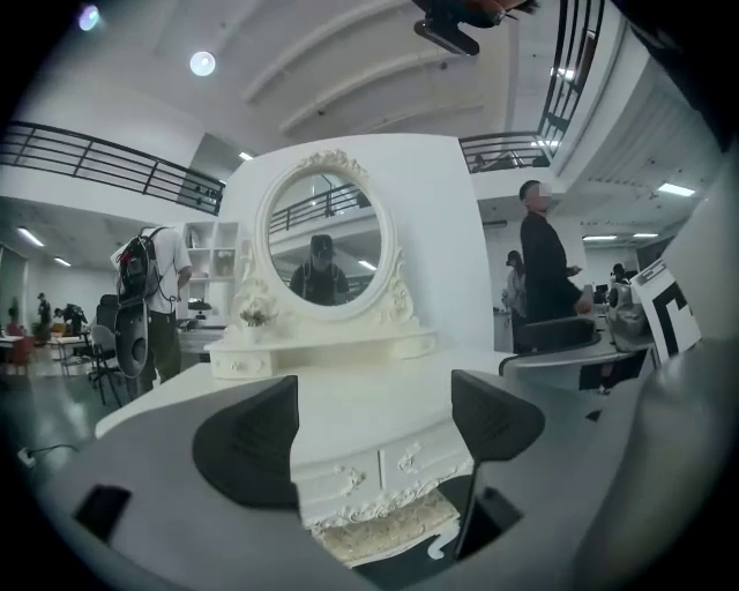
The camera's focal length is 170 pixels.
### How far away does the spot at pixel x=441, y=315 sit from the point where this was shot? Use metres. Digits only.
0.861

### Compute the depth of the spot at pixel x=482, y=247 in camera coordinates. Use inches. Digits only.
31.8

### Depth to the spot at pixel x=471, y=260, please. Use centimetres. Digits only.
82.3

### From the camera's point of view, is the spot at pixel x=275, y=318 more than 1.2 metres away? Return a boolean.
False

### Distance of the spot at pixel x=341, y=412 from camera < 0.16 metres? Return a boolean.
False

